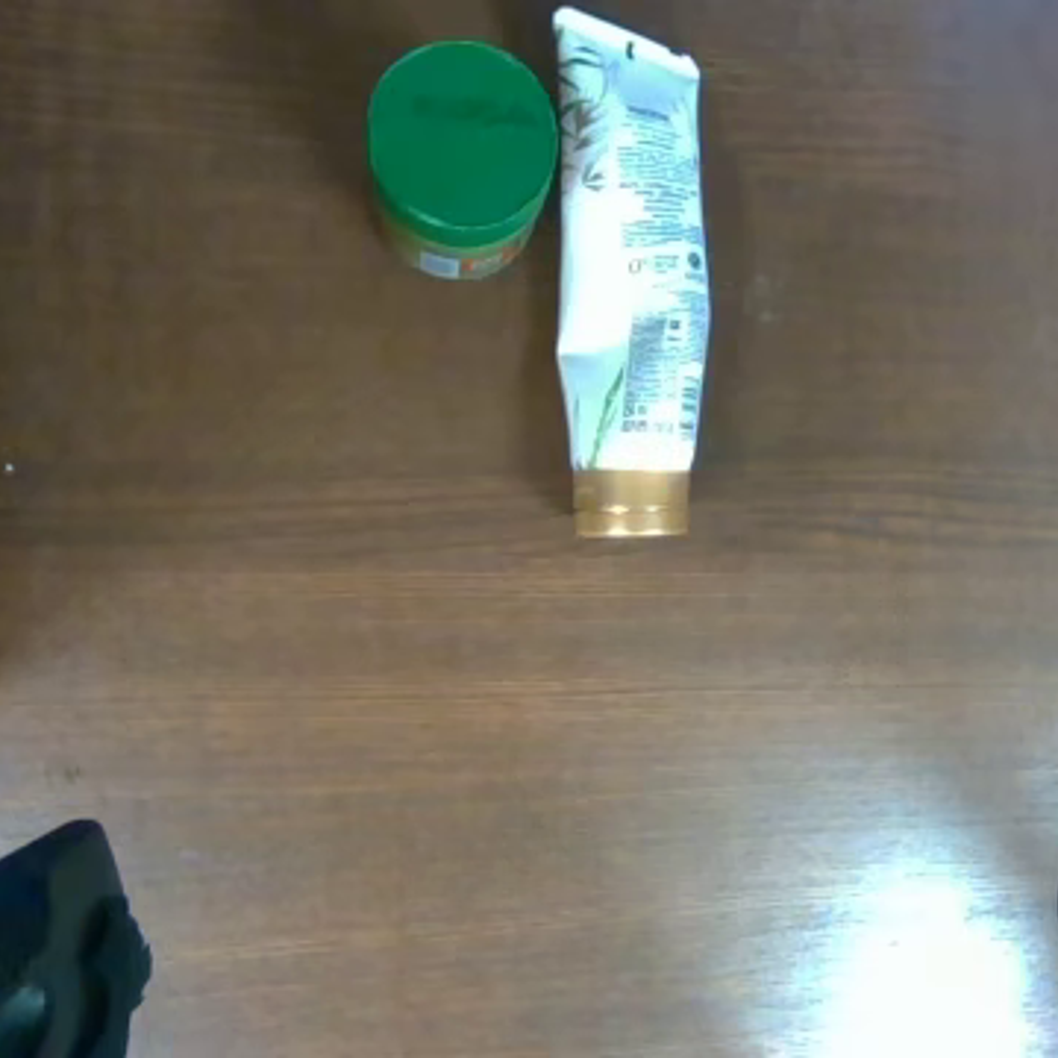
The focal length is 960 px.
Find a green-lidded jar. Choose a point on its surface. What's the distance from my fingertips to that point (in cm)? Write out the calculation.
Where the fingertips would meet: at (590, 868), depth ≈ 9.5 cm
Green-lidded jar: at (462, 154), depth ≈ 32.9 cm
Ahead = object depth - fingertip depth = 32.9 - 9.5 = 23.4 cm
Right of the fingertips ≈ -4.6 cm
Down from the fingertips ≈ -16.4 cm
Total distance = √(ahead² + right² + down²) = √(23.4² + (-4.6)² + (-16.4)²) = 28.9 cm
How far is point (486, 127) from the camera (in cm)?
33.0
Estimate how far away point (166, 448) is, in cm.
39.6
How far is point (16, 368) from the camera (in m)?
0.385
